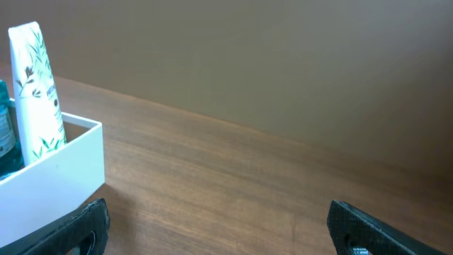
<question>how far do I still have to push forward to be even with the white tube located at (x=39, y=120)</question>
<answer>About 6.4 inches</answer>
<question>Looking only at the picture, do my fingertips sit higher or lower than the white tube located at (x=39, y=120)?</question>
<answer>Lower</answer>
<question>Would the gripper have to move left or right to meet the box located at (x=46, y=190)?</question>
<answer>Left</answer>
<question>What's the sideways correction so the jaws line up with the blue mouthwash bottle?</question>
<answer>Left by 11.6 inches</answer>
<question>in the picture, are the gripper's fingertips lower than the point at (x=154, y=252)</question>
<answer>No</answer>
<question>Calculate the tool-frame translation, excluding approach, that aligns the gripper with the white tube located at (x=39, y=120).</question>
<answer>Left by 8.2 inches and down by 1.1 inches</answer>
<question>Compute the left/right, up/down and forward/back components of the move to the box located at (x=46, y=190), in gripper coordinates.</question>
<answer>Left by 7.3 inches, down by 3.4 inches and forward by 4.5 inches</answer>
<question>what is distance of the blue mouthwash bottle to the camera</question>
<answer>About 12.3 inches</answer>
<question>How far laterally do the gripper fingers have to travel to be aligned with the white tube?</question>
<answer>Left by 8.2 inches</answer>
